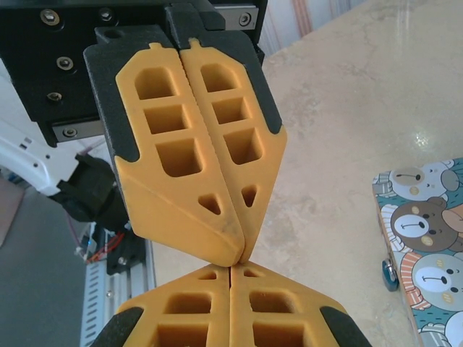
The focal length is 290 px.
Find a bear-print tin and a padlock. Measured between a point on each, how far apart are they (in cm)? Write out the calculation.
Bear-print tin: pixel (427, 239), depth ≈ 24.3 cm
Padlock: pixel (391, 275), depth ≈ 26.8 cm
Gap across the image ≈ 4.3 cm
Depth gap = 26.8 − 24.3 = 2.5 cm
Distance = √(gap across the image² + depth gap²) = √(4.3² + 2.5²) = 5.0 cm
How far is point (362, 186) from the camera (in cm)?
37.4
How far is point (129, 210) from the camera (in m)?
0.08
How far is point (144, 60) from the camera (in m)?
0.08
